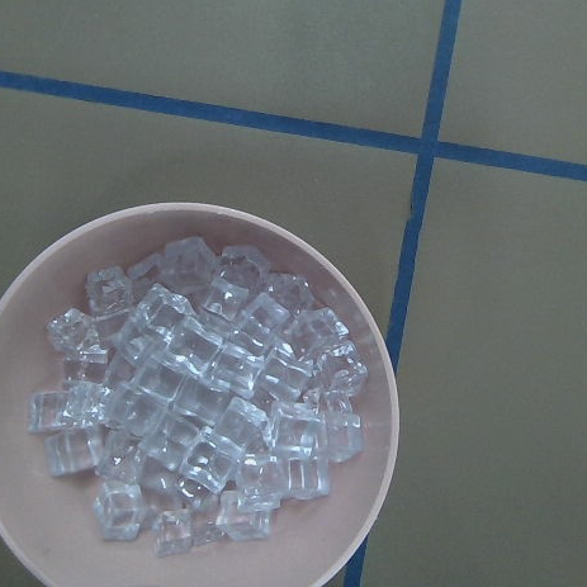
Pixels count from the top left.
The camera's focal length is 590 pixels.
Question: Looking at the picture, what's the actual width of the ice at column 119, row 507, in cm? Number only.
Answer: 2.9

